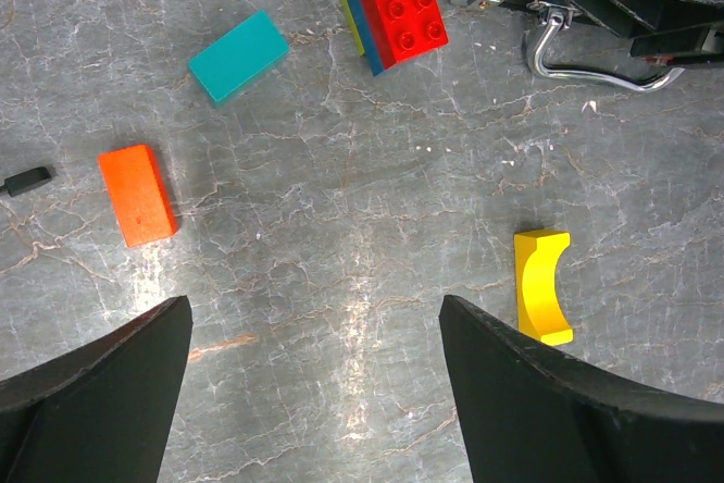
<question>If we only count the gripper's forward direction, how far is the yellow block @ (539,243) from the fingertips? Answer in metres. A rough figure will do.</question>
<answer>0.11</answer>
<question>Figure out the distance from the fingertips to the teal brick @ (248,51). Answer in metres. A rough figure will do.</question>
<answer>0.16</answer>
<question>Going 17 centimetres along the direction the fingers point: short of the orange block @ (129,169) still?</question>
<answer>no</answer>
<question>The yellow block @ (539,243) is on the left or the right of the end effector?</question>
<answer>right</answer>
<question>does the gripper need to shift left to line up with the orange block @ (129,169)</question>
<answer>yes</answer>
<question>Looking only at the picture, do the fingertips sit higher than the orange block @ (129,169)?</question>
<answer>no</answer>
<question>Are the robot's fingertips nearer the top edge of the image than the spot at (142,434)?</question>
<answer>yes</answer>
